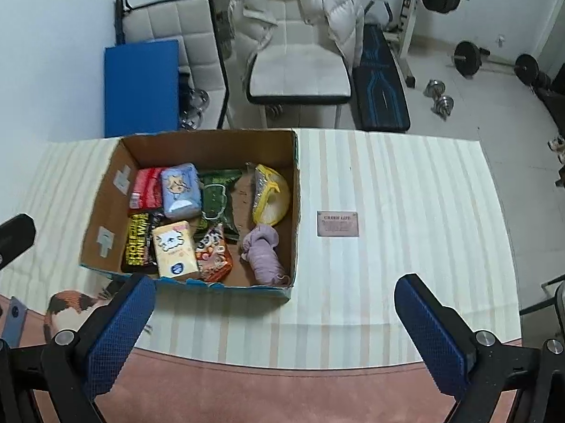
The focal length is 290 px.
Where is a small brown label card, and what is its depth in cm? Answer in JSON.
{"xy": [338, 224], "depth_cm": 49.8}
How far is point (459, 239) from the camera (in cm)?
46.3
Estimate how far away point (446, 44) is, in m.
1.881
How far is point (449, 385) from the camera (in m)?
0.062
